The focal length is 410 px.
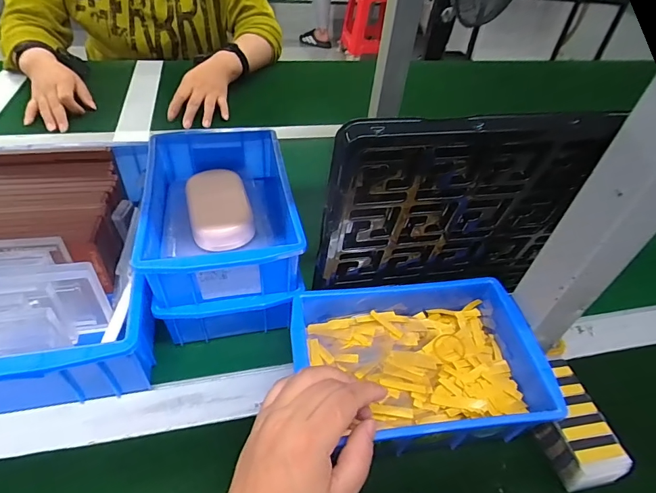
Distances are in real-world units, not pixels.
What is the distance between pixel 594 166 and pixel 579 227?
0.143 feet

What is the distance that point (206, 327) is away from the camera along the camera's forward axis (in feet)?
1.250

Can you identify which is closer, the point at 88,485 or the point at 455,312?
the point at 88,485

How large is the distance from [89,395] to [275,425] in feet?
0.634

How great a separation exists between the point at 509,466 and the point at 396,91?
1.672 feet

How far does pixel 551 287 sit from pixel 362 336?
0.542ft

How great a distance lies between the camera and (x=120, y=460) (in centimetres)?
31.2

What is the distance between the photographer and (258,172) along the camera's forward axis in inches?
18.55

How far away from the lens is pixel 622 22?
1.915 m

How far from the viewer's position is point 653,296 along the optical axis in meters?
0.528

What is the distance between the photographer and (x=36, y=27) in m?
0.778

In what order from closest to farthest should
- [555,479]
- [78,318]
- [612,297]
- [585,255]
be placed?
[585,255] < [555,479] < [78,318] < [612,297]

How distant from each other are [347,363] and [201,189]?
21.9cm

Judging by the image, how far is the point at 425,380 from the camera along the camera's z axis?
0.342 m

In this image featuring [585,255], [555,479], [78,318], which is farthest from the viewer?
[78,318]

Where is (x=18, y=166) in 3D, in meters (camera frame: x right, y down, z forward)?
(-0.333, -0.085, 0.436)

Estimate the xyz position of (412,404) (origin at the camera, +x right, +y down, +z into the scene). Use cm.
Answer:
(6.9, 12.8, 33.0)

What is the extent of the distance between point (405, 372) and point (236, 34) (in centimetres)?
79.9

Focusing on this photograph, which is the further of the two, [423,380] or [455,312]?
[455,312]

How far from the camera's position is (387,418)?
322 mm

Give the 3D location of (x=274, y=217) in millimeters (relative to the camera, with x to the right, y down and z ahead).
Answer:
(-56, -31, 425)

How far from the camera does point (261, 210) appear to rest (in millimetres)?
431

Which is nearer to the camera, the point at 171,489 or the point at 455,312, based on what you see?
the point at 171,489
